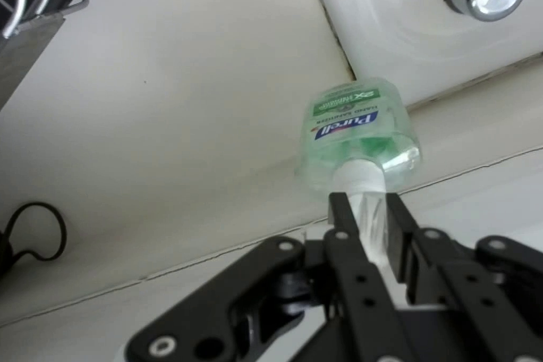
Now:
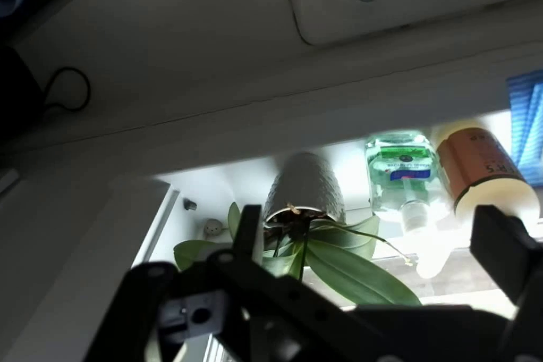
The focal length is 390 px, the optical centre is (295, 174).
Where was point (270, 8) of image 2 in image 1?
[310, 66]
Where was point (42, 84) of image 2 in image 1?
[1, 224]
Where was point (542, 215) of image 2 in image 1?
out of view
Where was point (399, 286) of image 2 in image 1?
out of view
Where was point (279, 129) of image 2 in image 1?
hidden
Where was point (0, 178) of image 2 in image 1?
out of view
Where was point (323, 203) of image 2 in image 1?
out of view
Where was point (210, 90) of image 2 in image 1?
[233, 207]
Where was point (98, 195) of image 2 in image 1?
out of view
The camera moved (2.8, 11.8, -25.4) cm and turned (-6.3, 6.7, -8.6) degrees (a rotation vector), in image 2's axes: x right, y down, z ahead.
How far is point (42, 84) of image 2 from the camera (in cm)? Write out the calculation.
Same point in image 1: (1, 224)
Lens distortion: small
With the camera's turn undone = (1, 224) rotated by (6.3, -6.7, 8.6) degrees = (-78, 131)
Disparity in x = -78 - 42 = -120 px
Pixels from centre = -78 - 295 = -373 px
Depth = (focal length · move right - pixels from centre · move ahead) / disparity = (390 · 2.8 - (-373) · (-25.4)) / (-120) = (1092 - 9474.2) / (-120) = -8382.2 / (-120) = 69.9 cm
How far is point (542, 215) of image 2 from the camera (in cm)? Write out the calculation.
Same point in image 1: out of view, so can't triangulate
Depth by eye ≈ 42.1 cm
